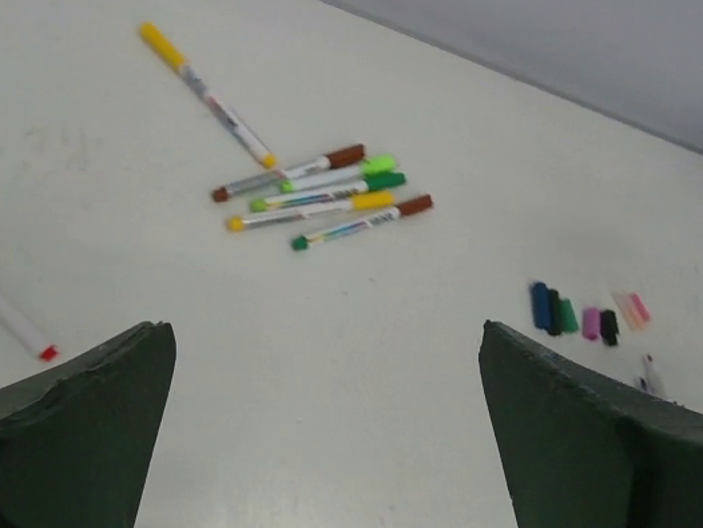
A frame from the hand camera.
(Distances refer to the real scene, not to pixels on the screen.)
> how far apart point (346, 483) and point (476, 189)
29.8 centimetres
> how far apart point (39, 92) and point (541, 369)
35.4 centimetres
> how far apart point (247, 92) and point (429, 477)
31.7 centimetres
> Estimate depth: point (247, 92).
41.5 centimetres
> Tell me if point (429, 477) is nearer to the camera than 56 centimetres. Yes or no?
yes
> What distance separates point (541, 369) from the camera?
10.8 centimetres
